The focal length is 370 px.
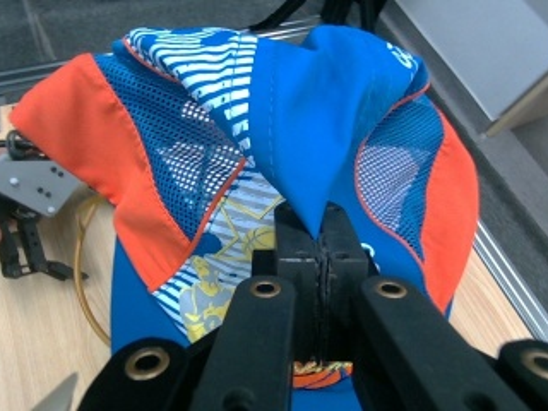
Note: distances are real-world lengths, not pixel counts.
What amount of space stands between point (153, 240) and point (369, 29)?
145.5cm

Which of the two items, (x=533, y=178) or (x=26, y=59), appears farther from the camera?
(x=533, y=178)

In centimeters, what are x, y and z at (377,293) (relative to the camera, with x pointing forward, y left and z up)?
(7.1, -2.0, -1.7)

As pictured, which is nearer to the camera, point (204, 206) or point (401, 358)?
point (401, 358)

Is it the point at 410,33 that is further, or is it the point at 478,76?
the point at 410,33

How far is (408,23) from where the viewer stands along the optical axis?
1.567m

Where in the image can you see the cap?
(298, 129)

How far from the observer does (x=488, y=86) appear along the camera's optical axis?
1349 mm

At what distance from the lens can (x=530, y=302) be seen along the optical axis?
114.7 cm

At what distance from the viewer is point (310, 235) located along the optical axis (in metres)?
0.091

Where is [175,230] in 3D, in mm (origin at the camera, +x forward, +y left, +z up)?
(133, 35, -9)

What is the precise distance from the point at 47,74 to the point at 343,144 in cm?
143.6

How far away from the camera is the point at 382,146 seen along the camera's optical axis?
0.463 ft

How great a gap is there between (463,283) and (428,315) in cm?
47.9

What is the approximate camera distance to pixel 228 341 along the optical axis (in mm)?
57

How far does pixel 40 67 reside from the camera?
1.219m

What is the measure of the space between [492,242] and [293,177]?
1334mm

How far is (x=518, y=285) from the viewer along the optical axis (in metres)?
1.165
